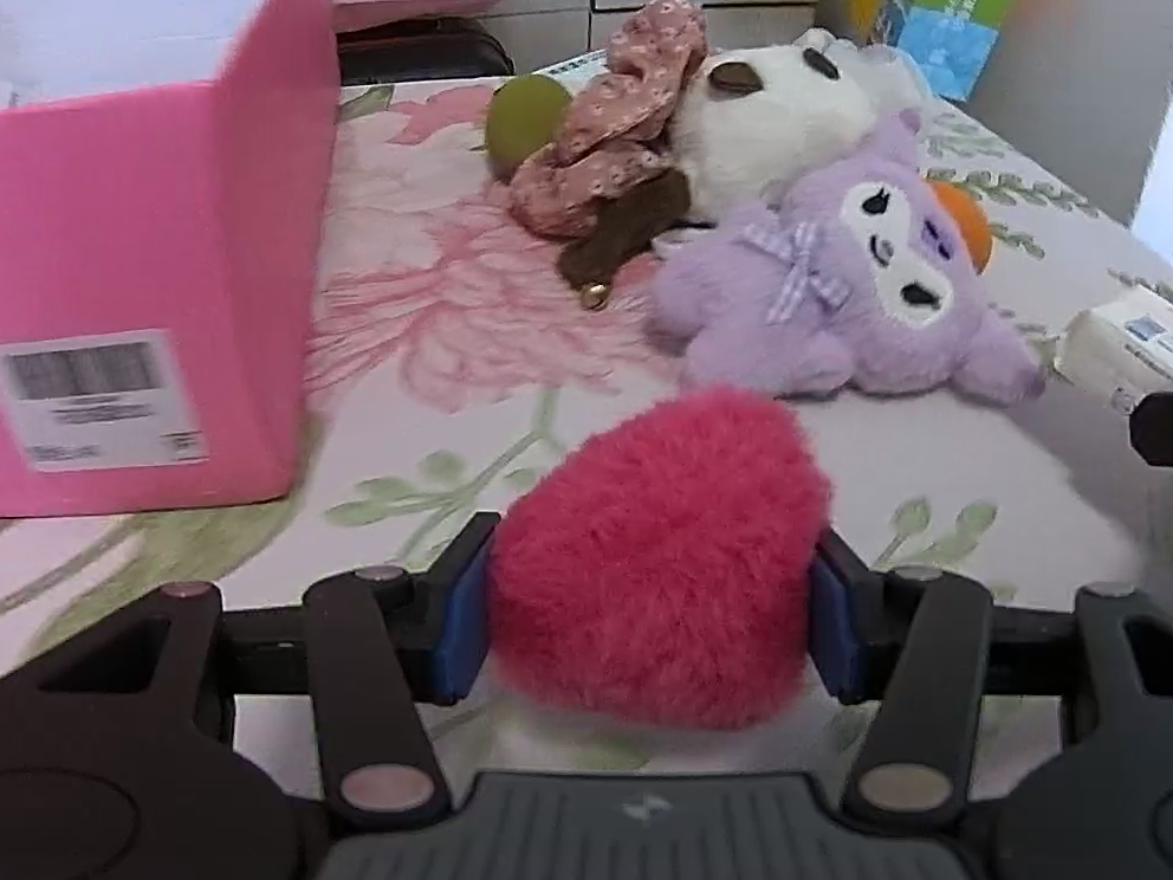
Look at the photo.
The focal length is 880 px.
Q1. How wide is the fluffy pink-red heart cushion where the fingers would close on it? Tell me briefly.
A1. roughly 46 millimetres

